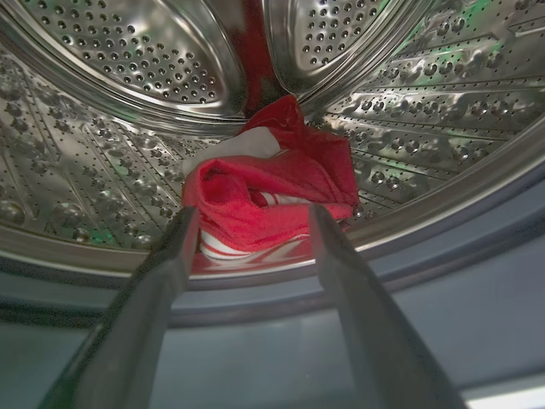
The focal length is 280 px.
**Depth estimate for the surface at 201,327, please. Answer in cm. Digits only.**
17.3

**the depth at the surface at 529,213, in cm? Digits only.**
14.8

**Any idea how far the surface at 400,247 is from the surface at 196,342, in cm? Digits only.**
14.6

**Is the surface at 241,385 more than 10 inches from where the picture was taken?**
No

